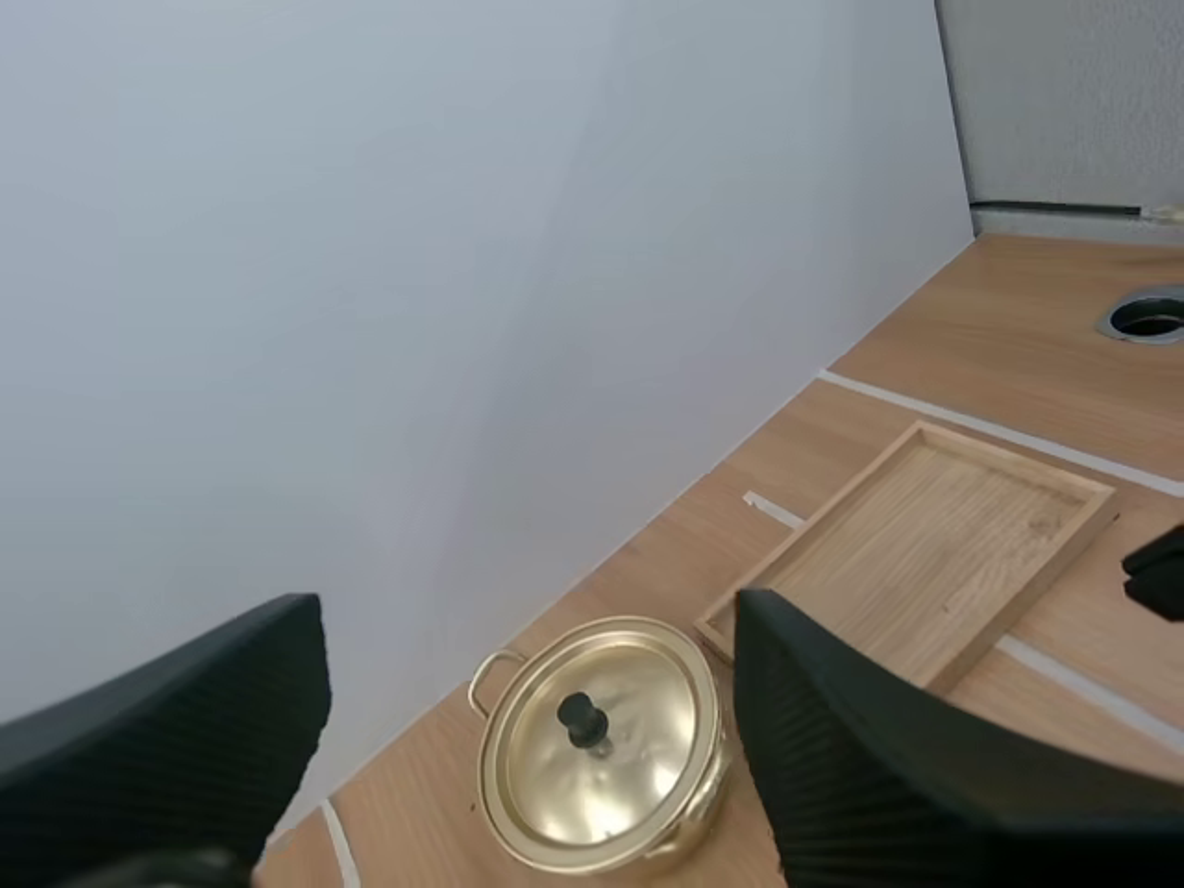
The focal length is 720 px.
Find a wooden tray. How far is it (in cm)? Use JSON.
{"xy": [927, 555], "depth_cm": 52.1}
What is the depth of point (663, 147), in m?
0.570
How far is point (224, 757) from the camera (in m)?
0.086
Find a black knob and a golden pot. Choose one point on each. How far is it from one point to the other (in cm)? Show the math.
Black knob: pixel (585, 722), depth ≈ 43.8 cm
Golden pot: pixel (605, 757), depth ≈ 43.6 cm
Gap in the image plane ≈ 2.4 cm
Depth gap = 43.8 − 43.6 = 0.2 cm
Total distance = √(gap in the image plane² + depth gap²) = √(2.4² + 0.2²) = 2.4 cm
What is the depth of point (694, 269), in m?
0.625
